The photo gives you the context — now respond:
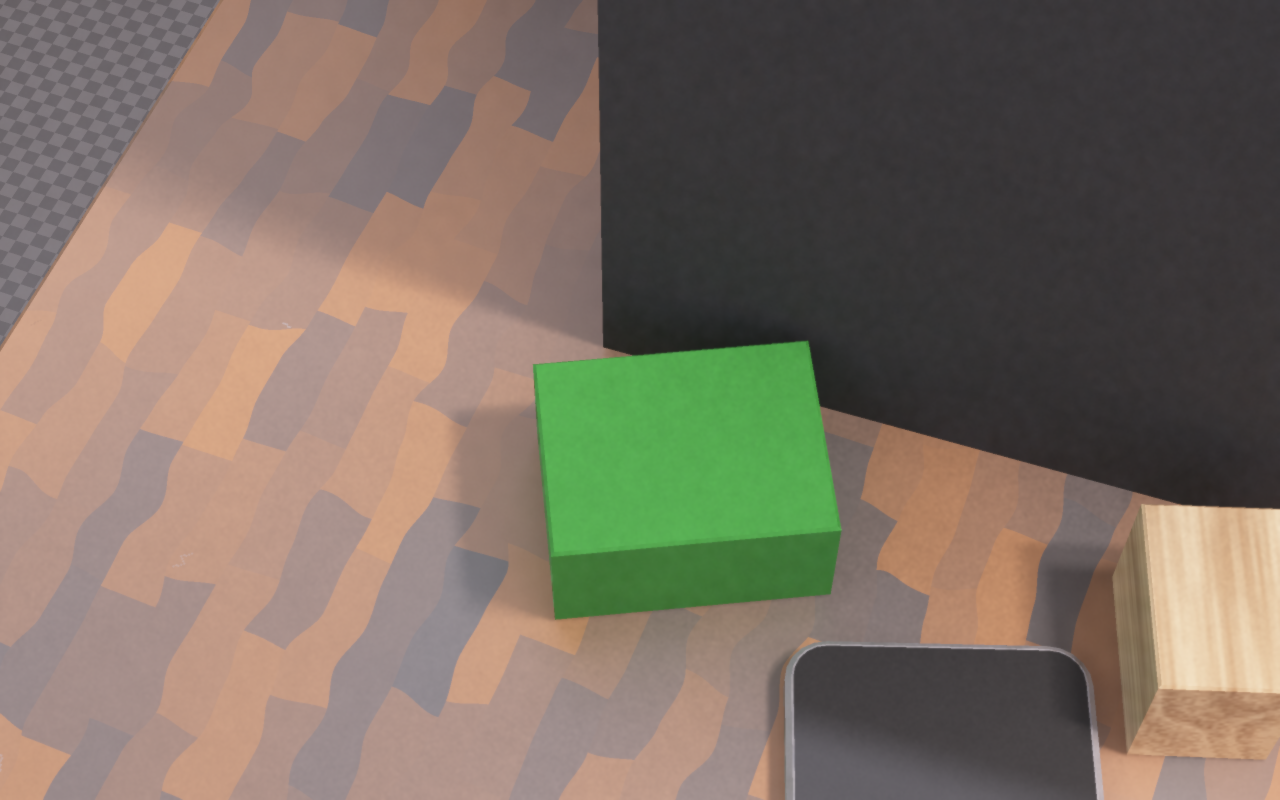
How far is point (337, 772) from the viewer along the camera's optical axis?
1.769 ft

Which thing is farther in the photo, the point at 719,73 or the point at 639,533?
the point at 639,533

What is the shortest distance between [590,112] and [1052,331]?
0.174m

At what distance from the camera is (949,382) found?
0.567 metres

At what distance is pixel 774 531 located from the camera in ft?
1.756

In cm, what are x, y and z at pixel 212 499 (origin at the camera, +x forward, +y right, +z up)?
(57.9, -11.1, -2.6)

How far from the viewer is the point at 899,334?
0.557m

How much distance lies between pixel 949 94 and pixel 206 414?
0.226 meters

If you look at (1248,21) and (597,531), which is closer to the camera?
(1248,21)

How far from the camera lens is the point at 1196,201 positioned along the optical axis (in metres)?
0.481

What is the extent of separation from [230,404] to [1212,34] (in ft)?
0.923

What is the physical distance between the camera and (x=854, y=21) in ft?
1.538

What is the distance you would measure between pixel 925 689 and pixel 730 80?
0.157 metres

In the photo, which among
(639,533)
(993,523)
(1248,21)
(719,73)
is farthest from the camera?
(993,523)

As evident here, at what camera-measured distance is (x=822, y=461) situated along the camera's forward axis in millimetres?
546

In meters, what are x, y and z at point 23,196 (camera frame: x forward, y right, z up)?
(1.417, -0.393, 0.130)

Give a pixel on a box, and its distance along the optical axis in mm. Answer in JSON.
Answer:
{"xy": [685, 480], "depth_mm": 543}

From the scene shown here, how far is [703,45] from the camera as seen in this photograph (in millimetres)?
490
